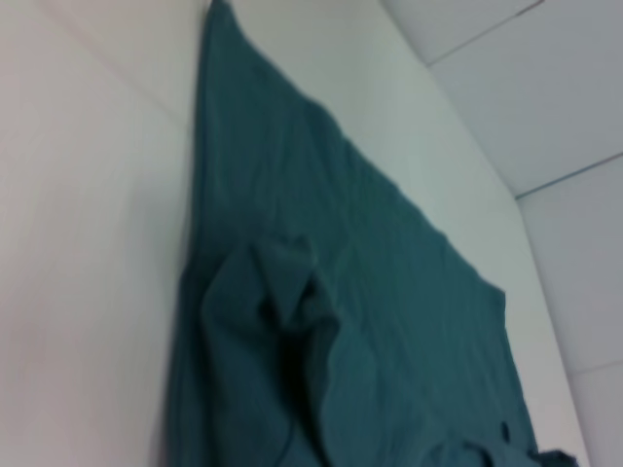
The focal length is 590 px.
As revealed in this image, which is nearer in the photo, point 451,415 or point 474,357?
point 451,415

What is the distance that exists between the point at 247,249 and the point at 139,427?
0.086 metres

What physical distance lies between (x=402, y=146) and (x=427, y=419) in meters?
0.334

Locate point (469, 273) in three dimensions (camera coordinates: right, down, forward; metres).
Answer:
(0.190, 0.042, 0.687)

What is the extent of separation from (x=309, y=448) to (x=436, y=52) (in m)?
0.806

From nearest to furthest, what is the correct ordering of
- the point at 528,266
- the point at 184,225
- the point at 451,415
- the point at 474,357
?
the point at 184,225 → the point at 451,415 → the point at 474,357 → the point at 528,266

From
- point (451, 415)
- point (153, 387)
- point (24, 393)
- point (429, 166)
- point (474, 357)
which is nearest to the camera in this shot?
point (24, 393)

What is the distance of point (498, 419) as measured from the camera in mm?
571

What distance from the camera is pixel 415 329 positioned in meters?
0.495

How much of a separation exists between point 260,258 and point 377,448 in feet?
0.572

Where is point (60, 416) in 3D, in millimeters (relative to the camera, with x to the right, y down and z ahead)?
(-85, 62, 208)

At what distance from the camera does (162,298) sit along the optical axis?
27.1 centimetres

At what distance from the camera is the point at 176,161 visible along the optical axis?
0.320 m

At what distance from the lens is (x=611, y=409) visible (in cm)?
87.2

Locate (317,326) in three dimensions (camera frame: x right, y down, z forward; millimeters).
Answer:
(5, 38, 255)

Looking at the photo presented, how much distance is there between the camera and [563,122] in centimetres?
102.7

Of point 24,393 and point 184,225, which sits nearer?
point 24,393

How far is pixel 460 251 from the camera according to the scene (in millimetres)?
705

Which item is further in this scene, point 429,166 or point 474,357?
point 429,166

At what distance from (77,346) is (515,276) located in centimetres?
78.8

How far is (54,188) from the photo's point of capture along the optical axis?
0.805 ft

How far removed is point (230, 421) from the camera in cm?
25.4

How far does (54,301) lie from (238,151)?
17.5 cm
